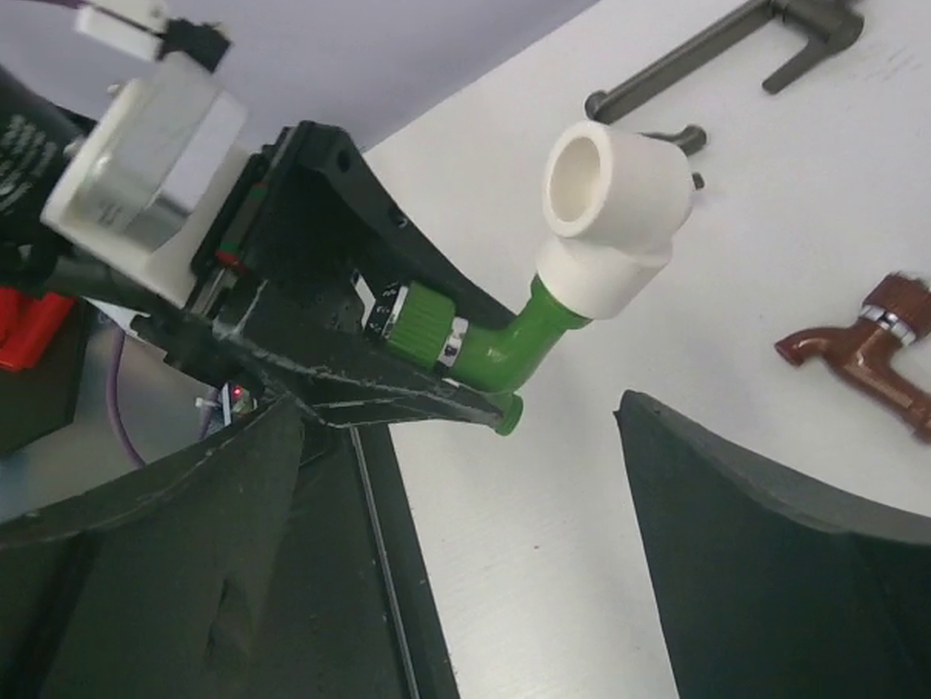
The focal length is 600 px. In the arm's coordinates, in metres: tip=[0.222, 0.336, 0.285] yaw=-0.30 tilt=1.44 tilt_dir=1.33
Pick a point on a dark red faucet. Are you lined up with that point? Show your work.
Dark red faucet: pixel (904, 310)
Going straight down, the gripper lands at: (648, 578)
Error right in the picture ~ 0.167 m
Error up in the picture ~ 0.125 m
Picture right, in the arm's axes = (cos(yaw), sin(yaw)) = (cos(-0.30), sin(-0.30)) = (0.955, -0.296)
Picture up, in the arm's axes = (-sin(yaw), cos(yaw)) = (0.296, 0.955)
Move = error right * picture right + error up * picture up = 0.167 * (0.955, -0.296) + 0.125 * (0.296, 0.955) = (0.196, 0.070) m
New position = tip + move = (0.222, 0.336) + (0.196, 0.070) = (0.418, 0.406) m
Distance to move = sqrt(0.196**2 + 0.070**2) = 0.208 m
Lined up (within 0.02 m)? 0.208 >= 0.02, so no
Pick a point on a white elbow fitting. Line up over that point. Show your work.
White elbow fitting: pixel (616, 187)
Going straight down, the gripper lands at: (648, 578)
Error right in the picture ~ 0.046 m (measured in the arm's xy plane; from this camera angle, the point appears left of the landing spot)
Error up in the picture ~ 0.055 m
Picture right, in the arm's axes = (cos(yaw), sin(yaw)) = (cos(-0.30), sin(-0.30)) = (0.955, -0.296)
Picture up, in the arm's axes = (-sin(yaw), cos(yaw)) = (0.296, 0.955)
Move = error right * picture right + error up * picture up = 0.046 * (0.955, -0.296) + 0.055 * (0.296, 0.955) = (0.060, 0.039) m
New position = tip + move = (0.222, 0.336) + (0.060, 0.039) = (0.282, 0.375) m
Distance to move = sqrt(0.060**2 + 0.039**2) = 0.072 m
Lined up before moving (within 0.02 m)? 0.072 >= 0.02, so no
